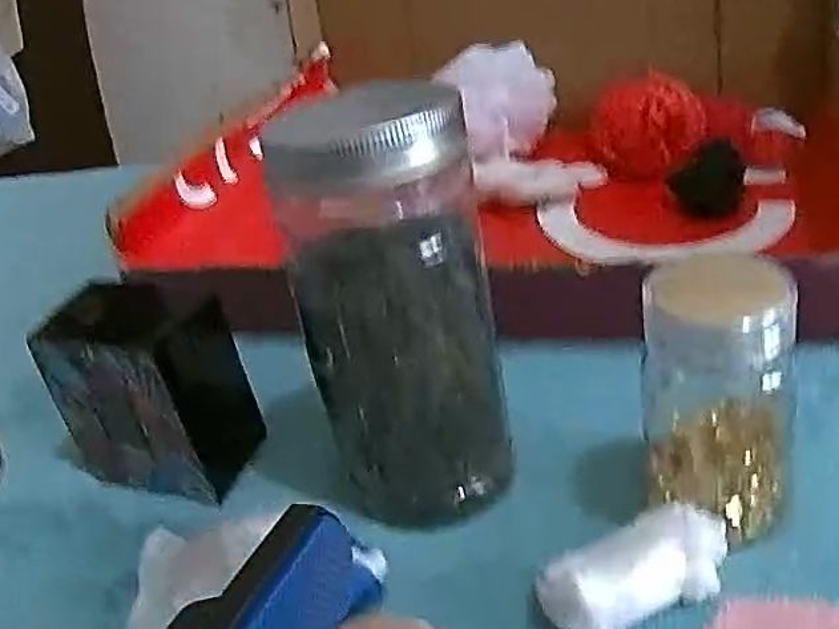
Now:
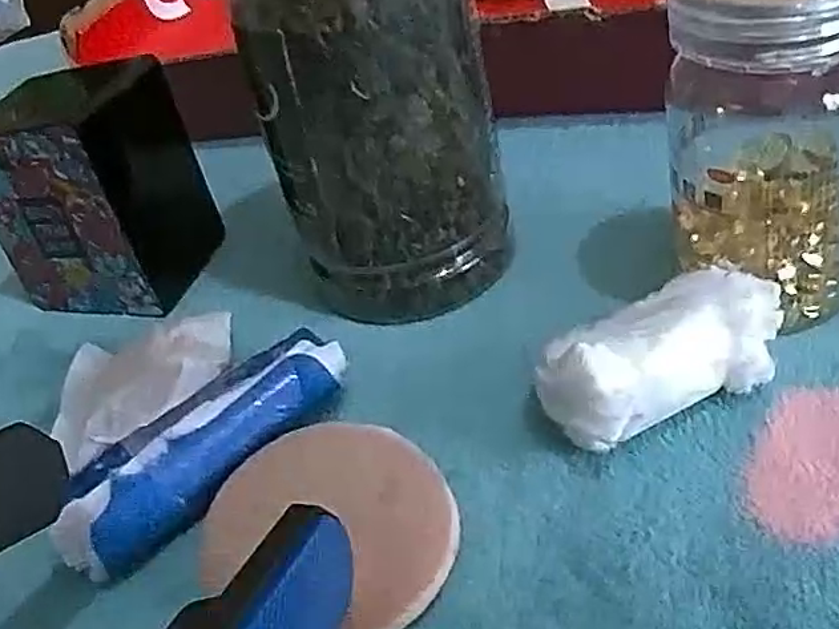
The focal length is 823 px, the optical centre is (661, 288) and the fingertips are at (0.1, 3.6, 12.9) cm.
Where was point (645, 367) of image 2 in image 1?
[622, 587]
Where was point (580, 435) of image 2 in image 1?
out of view
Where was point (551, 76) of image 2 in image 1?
[544, 307]
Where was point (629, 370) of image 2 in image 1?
[610, 590]
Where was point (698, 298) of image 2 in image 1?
[663, 532]
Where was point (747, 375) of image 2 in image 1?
[700, 590]
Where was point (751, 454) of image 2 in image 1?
out of view
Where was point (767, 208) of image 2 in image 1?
[719, 451]
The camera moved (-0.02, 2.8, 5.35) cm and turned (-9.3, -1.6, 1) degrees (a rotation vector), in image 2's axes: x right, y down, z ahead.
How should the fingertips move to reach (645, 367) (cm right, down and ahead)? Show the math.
In image 1: (622, 587)
Lens distortion: too large to triangulate
Depth ≈ 15.4 cm
Right of the camera = (x − centre x) × depth / focal length = (645 − 661) × 15.4 / 823 = -0.3 cm
Down from the camera = (y − centre y) × depth / focal length = (367 − 288) × 15.4 / 823 = 1.5 cm
Offset = (right, down, depth) − fingertips = (-0.3, 1.5, 15.4) − (0.1, 3.6, 12.9) = (-0.4, -2.1, 2.5) cm
Between the fingers? no
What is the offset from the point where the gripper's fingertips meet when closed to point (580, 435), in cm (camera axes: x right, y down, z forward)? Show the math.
In image 1: out of view, so can't triangulate
Depth ≈ 15.5 cm
Right of the camera = (x − centre x) × depth / focal length = (580 − 661) × 15.5 / 823 = -1.5 cm
Down from the camera = (y − centre y) × depth / focal length = (435 − 288) × 15.5 / 823 = 2.8 cm
Offset = (right, down, depth) − fingertips = (-1.5, 2.8, 15.5) − (0.1, 3.6, 12.9) = (-1.6, -0.8, 2.6) cm
Between the fingers? no
